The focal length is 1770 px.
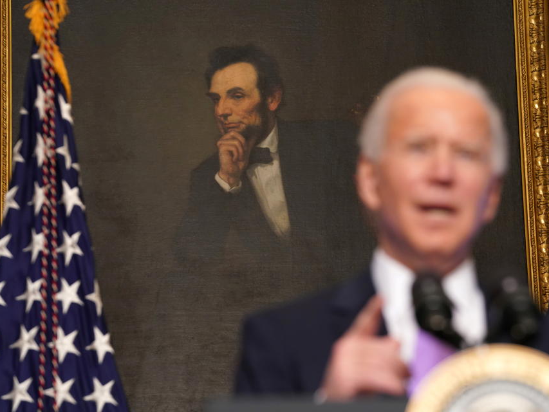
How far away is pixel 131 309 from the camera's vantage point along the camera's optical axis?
12.1 meters

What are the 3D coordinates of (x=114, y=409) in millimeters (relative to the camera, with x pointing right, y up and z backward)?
(-974, -1243, -10792)

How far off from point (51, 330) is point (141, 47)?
281 cm

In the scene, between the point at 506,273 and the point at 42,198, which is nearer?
the point at 506,273

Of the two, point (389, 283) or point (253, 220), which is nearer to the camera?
point (389, 283)

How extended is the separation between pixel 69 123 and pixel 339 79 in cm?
228

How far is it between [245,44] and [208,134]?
0.74 meters

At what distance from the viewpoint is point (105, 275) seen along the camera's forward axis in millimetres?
12168

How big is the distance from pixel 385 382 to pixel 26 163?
7894 mm

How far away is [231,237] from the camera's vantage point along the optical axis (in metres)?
12.3

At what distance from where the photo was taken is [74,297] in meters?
10.9

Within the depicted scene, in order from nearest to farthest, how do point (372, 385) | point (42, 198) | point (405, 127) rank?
point (372, 385) → point (405, 127) → point (42, 198)

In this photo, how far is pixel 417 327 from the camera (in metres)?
4.00

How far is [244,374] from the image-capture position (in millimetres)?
4211

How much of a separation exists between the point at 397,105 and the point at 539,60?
8454 millimetres

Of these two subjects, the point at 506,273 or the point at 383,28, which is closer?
the point at 506,273

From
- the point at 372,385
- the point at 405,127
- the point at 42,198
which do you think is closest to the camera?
the point at 372,385

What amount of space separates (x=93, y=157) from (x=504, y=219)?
2.93 m

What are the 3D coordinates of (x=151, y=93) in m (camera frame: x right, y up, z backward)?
(-0.88, 0.81, -12.73)

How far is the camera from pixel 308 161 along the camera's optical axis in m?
12.5

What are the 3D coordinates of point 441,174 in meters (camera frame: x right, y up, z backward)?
(0.39, 0.07, -4.10)

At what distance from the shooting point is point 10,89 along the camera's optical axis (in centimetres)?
1268

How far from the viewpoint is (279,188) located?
12445 mm
